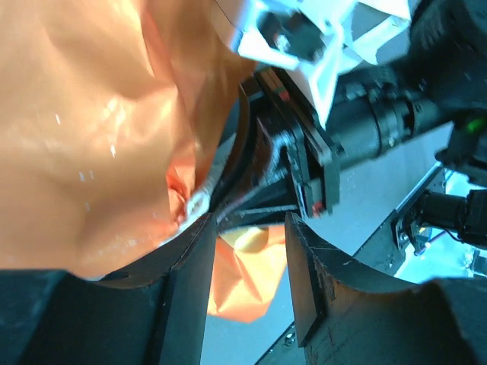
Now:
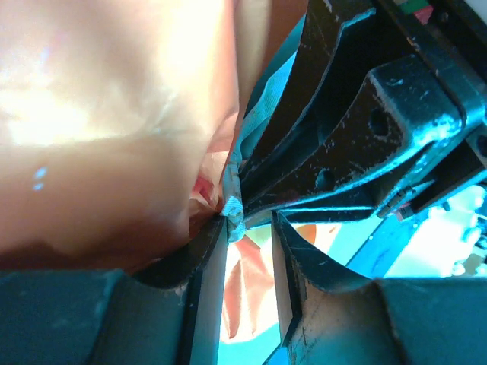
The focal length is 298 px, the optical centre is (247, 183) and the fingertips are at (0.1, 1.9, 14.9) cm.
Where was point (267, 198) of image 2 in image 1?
[229, 200]
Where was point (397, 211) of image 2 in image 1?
[316, 209]
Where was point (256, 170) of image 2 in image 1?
[224, 184]
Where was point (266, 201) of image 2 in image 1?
[228, 203]
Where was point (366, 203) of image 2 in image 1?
[292, 202]
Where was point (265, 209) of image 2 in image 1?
[227, 208]
